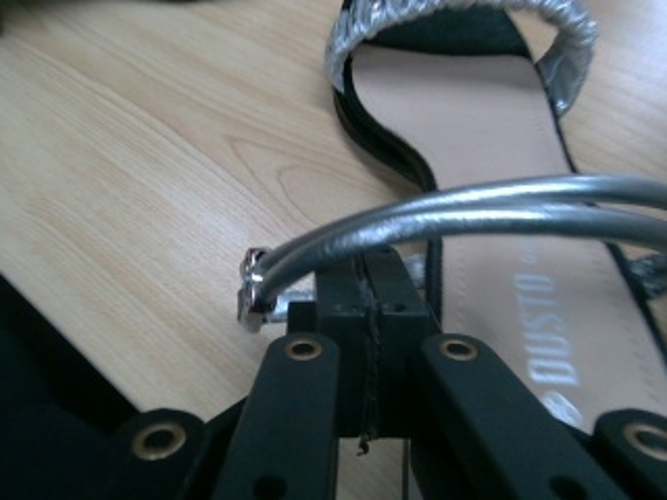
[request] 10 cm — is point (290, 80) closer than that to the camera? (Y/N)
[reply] N
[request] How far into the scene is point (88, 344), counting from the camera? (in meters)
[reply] 0.152 m
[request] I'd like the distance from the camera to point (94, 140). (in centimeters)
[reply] 19.7 cm
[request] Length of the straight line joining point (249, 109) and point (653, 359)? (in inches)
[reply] 6.9 in
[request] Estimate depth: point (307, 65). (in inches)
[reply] 8.6 in
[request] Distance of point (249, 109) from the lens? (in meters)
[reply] 0.205 m
